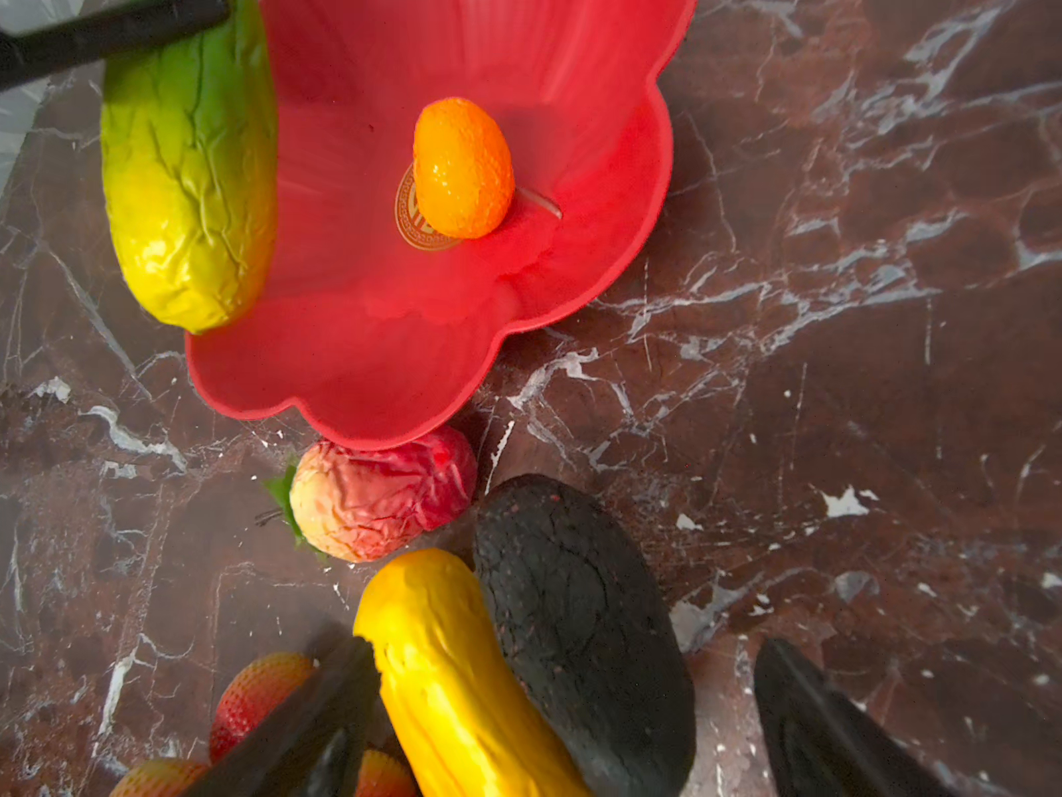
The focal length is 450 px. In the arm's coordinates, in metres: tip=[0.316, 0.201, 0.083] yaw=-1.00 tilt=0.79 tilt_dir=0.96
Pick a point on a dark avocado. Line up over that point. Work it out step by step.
Dark avocado: pixel (561, 552)
Going straight down, the gripper lands at: (589, 631)
Error right in the image ≈ -0.007 m
Error up in the image ≈ 0.019 m
Image right, in the arm's axes = (cos(yaw), sin(yaw)) = (cos(-1.00), sin(-1.00)) = (0.540, -0.841)
Image up, in the arm's axes = (-sin(yaw), cos(yaw)) = (0.841, 0.540)
Move = error right · image right + error up · image up = -0.007 · (0.540, -0.841) + 0.019 · (0.841, 0.540) = (0.012, 0.016) m
Target = tip + move = (0.316, 0.201) + (0.012, 0.016) = (0.328, 0.217) m
Distance to move = √(0.012² + 0.016²) = 0.02000 m
Lined up before the move (within 0.02 m)? 0.02000 ≥ 0.02, so no
